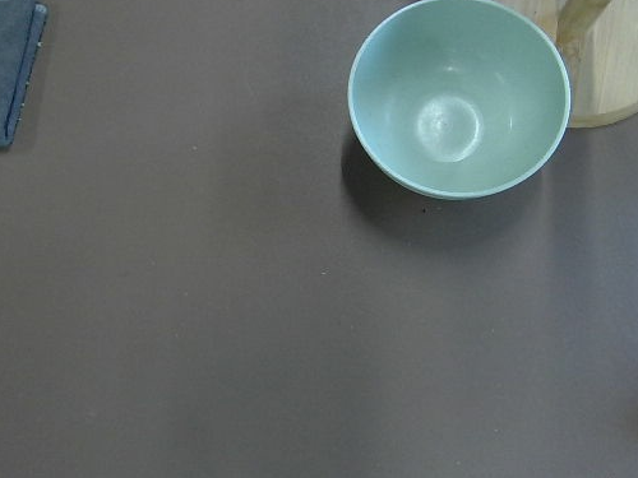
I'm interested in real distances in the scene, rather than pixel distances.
Between the point at (468, 340) and the point at (588, 102), what's the distance? No need to be exact.
Answer: 182 millimeters
Tell me if the point at (220, 189) is nearer to the camera than 180 millimeters. Yes or no?
Answer: No
Quick one: depth of the point at (167, 219)? No need to be exact.
Answer: 416 millimeters
